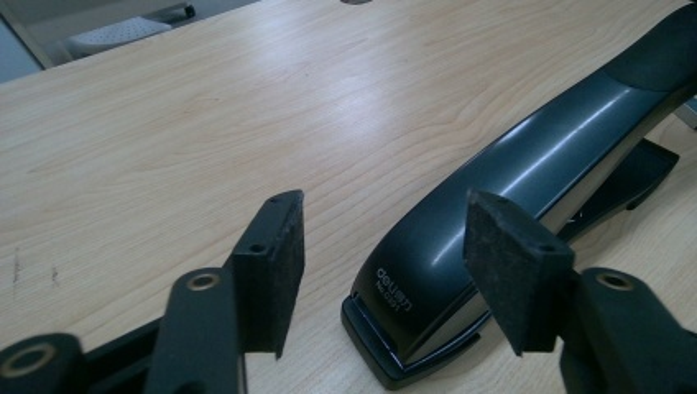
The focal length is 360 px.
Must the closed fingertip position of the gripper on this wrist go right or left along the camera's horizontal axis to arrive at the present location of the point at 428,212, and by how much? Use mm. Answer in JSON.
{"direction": "right", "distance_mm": 22}

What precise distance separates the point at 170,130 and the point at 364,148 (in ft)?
0.54

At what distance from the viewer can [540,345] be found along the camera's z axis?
0.07m

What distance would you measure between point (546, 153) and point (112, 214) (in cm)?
26.1

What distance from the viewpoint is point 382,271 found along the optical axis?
0.477 ft

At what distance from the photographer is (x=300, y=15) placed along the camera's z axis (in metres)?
0.43

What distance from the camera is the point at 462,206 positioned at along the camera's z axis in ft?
0.46

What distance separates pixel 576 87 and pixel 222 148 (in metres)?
0.23

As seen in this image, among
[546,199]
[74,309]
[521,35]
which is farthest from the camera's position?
[521,35]

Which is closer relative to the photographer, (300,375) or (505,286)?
(505,286)

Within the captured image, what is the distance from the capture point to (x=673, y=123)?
0.26 meters

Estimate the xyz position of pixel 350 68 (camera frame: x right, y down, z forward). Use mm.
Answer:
(3, -123, 342)

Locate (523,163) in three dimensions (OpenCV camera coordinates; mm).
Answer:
(69, -13, 138)

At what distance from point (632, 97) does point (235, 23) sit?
1.365 ft

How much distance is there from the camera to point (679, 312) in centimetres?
17.3

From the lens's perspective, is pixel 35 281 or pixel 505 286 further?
pixel 35 281

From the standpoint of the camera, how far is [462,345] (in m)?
0.16

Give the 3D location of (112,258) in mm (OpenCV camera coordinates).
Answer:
(-144, 39, 217)

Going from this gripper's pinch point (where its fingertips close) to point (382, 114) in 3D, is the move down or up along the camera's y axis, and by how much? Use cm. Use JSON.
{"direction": "up", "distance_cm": 7.4}

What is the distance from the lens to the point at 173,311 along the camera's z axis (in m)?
0.06

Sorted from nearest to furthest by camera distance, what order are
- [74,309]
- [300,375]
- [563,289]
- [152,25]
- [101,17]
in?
[563,289] → [300,375] → [74,309] → [101,17] → [152,25]

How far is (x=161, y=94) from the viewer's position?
13.20 inches

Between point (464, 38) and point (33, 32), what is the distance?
1.28 m

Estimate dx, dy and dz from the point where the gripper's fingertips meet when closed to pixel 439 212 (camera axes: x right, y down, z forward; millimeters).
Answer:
(26, 0, 30)

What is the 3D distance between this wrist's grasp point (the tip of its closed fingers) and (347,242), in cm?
10.4

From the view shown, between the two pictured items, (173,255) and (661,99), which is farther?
(173,255)

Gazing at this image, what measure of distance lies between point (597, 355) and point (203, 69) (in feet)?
1.28
